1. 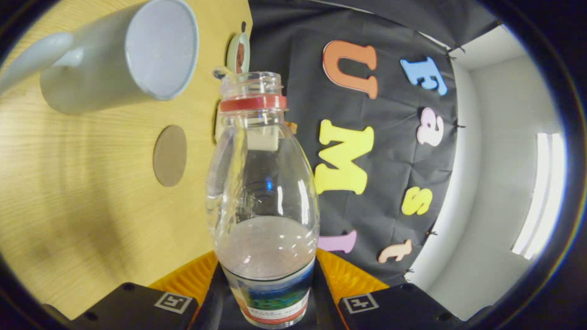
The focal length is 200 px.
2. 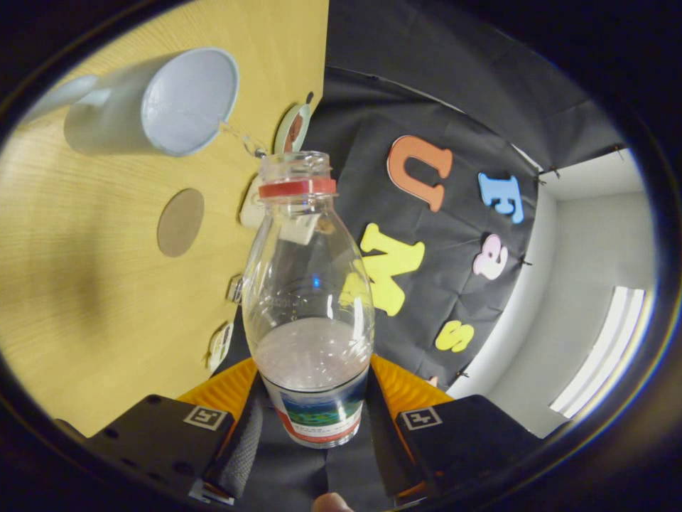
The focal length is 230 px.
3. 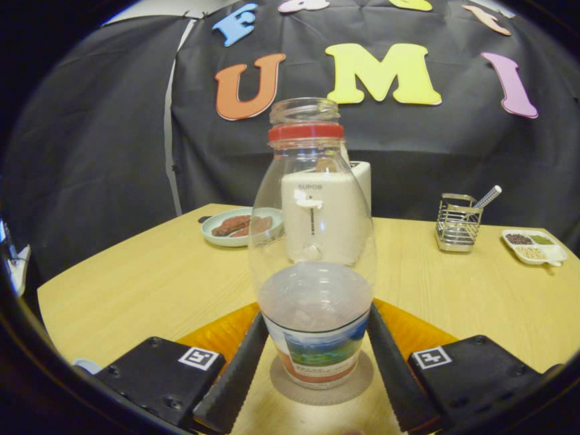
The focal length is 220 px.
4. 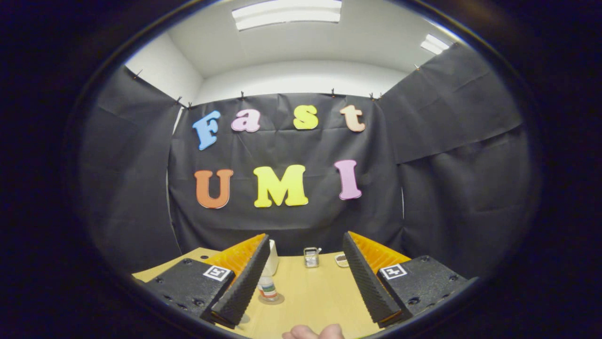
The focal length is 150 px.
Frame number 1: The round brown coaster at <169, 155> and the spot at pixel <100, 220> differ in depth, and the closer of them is the spot at pixel <100, 220>.
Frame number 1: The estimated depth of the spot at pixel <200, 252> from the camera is 43.2 cm.
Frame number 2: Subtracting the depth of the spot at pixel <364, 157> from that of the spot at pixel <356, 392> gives -72.9 cm.
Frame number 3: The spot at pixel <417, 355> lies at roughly 6.1 cm from the camera.
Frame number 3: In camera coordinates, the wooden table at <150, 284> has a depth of 32.4 cm.
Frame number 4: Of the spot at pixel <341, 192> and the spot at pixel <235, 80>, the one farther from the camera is the spot at pixel <235, 80>.
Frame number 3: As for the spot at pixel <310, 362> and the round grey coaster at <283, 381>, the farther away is the round grey coaster at <283, 381>.
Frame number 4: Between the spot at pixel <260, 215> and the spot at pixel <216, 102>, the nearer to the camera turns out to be the spot at pixel <260, 215>.
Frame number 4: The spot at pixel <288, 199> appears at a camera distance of 94.8 cm.
